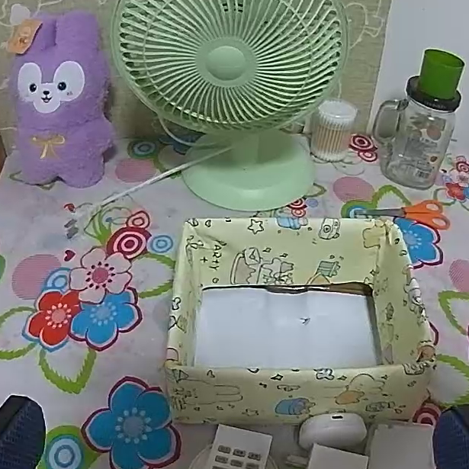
### Estimate the camera's range to the yellow patterned fabric box.
(A) 0.745 meters
(B) 0.424 meters
B

### Out of the cotton-swab jar and the green desk fan, which one is the farther away?
(A) the green desk fan
(B) the cotton-swab jar
B

### Planning a pinch grasp on the yellow patterned fabric box: how wide is it?
(A) 0.106 meters
(B) 0.198 meters
B

